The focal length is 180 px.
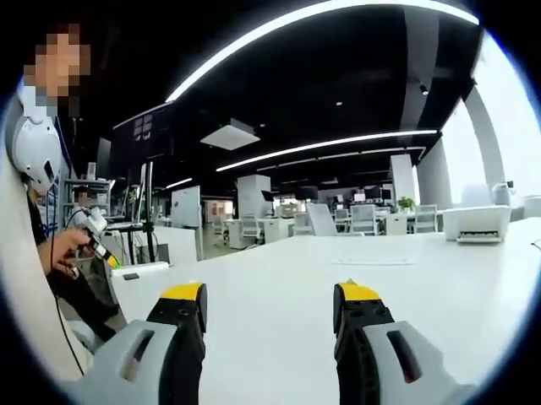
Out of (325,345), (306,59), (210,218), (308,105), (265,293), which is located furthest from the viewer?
(210,218)

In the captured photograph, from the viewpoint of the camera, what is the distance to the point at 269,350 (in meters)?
0.177

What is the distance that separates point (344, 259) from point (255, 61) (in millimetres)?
2397

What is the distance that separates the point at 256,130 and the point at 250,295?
385.1 centimetres

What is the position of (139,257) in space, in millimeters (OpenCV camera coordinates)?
(-1350, 550, 1430)

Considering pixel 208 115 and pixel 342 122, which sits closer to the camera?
pixel 208 115

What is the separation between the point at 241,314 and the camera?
0.279m

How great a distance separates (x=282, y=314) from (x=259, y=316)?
1.68 inches

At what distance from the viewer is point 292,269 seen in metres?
0.543

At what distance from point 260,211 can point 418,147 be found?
17.672 feet

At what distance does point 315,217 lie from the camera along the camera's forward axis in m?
1.533

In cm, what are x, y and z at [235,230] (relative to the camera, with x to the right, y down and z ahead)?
(-87.8, 66.1, 445.9)

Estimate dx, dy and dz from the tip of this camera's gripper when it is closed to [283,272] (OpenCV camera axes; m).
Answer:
(0.030, 0.152, 0.386)

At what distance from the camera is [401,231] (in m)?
2.384

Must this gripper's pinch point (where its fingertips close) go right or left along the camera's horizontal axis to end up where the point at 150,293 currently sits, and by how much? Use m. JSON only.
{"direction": "left", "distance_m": 0.294}

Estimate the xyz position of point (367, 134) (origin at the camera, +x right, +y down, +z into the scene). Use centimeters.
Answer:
(238.7, -172.9, 365.6)

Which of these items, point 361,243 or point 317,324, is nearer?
point 317,324

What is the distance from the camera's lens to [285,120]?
3369 millimetres

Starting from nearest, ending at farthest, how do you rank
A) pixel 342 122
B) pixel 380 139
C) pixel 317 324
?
pixel 317 324
pixel 342 122
pixel 380 139

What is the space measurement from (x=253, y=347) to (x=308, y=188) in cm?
447.0

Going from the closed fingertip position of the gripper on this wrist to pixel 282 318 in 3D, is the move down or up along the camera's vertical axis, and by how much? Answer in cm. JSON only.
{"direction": "down", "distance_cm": 14.1}

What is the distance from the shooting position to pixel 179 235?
6.165 ft

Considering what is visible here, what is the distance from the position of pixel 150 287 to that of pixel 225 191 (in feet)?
17.442

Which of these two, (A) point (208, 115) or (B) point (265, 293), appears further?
(A) point (208, 115)

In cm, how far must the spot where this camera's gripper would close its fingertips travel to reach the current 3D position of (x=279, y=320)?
19.1

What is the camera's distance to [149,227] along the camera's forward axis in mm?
925

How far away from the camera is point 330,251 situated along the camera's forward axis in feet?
2.385
